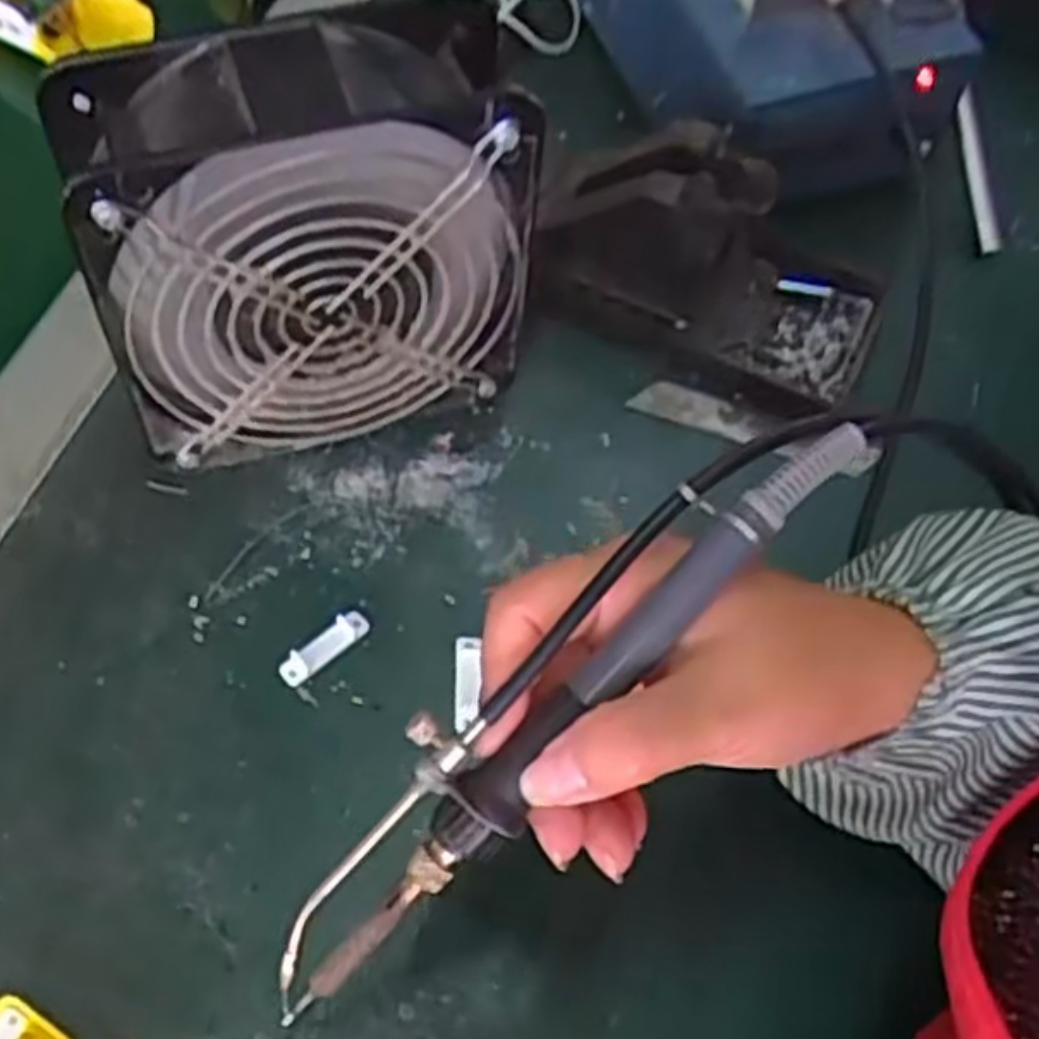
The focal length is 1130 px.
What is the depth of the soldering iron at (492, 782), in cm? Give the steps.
Edge pixels: (842, 416), (282, 1026)
True size across the line of sight ≈ 21.5 cm
Size in the image = √((842 - 282)² + (1026 - 416)²) = 828 px
Depth = focal length · true size / size in the image = 1130 · 21.5 / 828 = 29.3 cm
